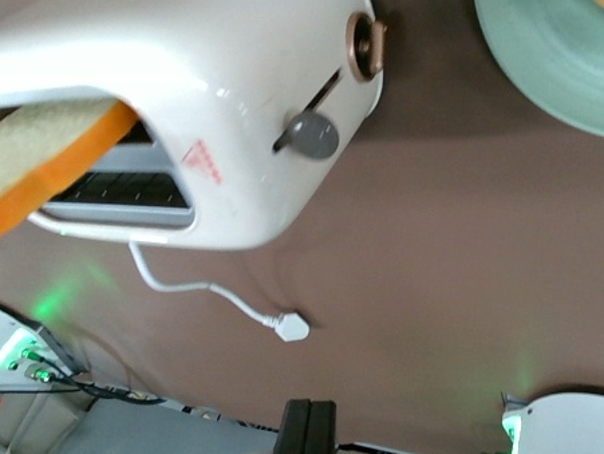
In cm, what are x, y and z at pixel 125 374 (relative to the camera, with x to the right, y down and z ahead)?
(-34.2, 28.8, 102.6)

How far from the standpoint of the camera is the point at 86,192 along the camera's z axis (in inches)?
13.21

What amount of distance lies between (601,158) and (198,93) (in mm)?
264

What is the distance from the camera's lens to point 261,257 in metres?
0.566

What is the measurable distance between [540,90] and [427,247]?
185mm

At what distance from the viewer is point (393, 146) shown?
1.291ft

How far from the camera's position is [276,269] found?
1.871ft

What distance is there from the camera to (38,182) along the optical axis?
23.6cm

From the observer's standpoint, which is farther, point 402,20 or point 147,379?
point 147,379

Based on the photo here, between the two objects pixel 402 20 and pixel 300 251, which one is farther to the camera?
pixel 300 251

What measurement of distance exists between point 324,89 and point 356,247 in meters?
0.234

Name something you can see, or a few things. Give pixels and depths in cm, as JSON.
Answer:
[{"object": "green plate", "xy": [580, 78], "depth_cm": 29.0}, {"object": "cream-white toaster", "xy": [180, 78], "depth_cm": 21.8}, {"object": "bread slice", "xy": [12, 173], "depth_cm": 24.0}]

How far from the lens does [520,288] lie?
0.434 meters

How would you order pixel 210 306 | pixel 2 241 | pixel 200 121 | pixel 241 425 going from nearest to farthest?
1. pixel 200 121
2. pixel 210 306
3. pixel 2 241
4. pixel 241 425

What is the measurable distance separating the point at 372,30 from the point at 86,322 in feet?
2.620

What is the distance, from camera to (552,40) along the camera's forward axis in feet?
0.942

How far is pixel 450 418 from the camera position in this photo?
630 mm

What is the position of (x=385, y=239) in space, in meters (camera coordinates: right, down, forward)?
(0.076, 0.011, 0.465)
